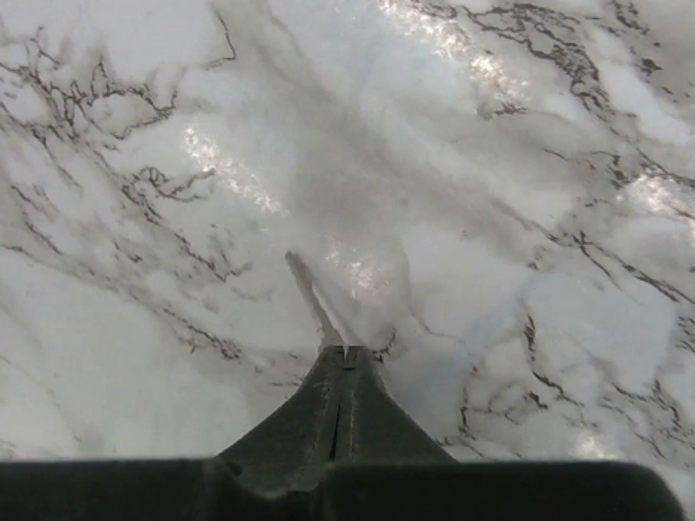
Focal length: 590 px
> distance from camera to the spot at (x=542, y=204) (inches)? No need to be exact. Digits only.
6
> Taking depth into account, what's the distance between the spot at (x=560, y=106) and the spot at (x=63, y=287) (inches)? No need to be exact. Digits only.
7
> Is the spot at (x=183, y=103) nearer the camera than the spot at (x=560, y=106), or is it the reverse?
spot at (x=560, y=106)
> Let me know the depth of the spot at (x=437, y=40). In inches, please. No need to be exact. Digits only.
6
> The spot at (x=334, y=181) vs the spot at (x=63, y=287), which is nearer the lens?
spot at (x=334, y=181)
> The spot at (x=609, y=426) is how far from the camera (inches)? No need to be exact. Digits only.
7
